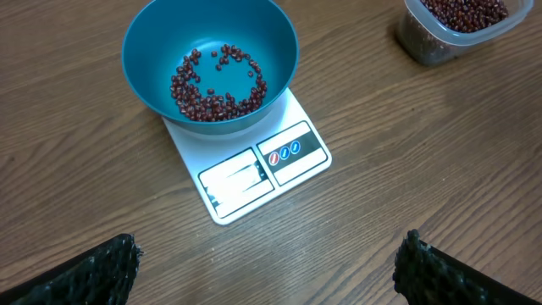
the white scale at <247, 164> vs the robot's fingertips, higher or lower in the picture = higher
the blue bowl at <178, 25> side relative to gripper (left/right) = left
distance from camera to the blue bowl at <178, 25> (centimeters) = 30.8
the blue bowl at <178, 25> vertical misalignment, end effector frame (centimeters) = up 6.5
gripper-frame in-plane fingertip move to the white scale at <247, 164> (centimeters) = left 2.7, then down 7.6
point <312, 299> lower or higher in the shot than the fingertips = lower
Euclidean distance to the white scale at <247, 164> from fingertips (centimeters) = 21.6
